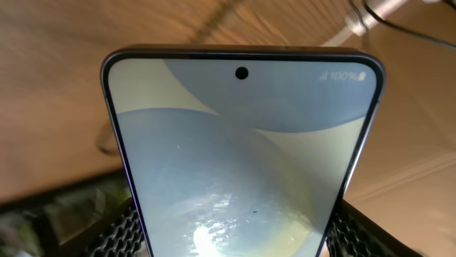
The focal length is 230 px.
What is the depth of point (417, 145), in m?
0.757
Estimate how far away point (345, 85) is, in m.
0.064
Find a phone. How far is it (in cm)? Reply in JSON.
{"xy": [241, 120], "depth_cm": 7.0}
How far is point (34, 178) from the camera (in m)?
0.289
